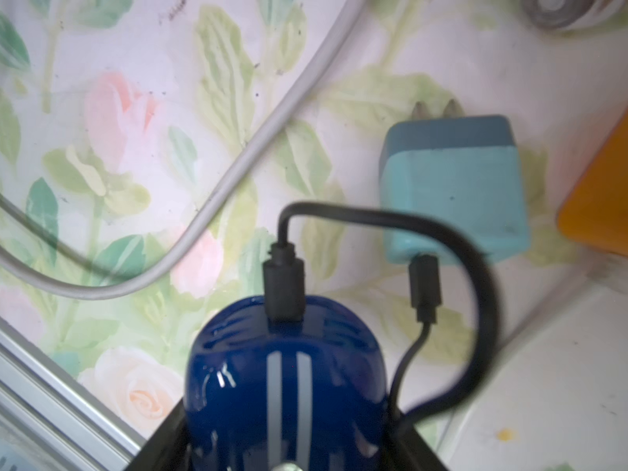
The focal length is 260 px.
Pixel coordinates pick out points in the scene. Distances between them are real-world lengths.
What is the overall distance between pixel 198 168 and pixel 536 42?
5.88 inches

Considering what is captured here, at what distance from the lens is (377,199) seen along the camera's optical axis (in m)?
0.129

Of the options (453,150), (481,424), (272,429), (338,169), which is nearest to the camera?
(272,429)

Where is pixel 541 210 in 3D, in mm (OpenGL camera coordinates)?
(97, 10, -126)

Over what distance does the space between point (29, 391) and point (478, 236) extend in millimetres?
290

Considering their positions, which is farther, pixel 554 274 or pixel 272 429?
pixel 554 274

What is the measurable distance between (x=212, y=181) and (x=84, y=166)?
0.074m

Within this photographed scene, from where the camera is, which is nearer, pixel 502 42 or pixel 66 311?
pixel 502 42

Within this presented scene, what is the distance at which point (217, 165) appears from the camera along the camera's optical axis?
12.9 cm

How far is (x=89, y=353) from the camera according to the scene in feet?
0.518

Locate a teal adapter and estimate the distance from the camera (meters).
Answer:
(453,191), 0.100 meters

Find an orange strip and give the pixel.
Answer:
[625, 195]

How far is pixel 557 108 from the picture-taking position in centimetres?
11.9

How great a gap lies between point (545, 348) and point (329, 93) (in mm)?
152

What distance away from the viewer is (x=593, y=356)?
0.138 metres

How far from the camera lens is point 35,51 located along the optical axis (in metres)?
0.123

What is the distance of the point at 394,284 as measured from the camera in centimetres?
13.7

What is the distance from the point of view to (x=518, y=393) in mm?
144

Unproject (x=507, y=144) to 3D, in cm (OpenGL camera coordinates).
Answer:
(6.6, 2.9, -10.0)
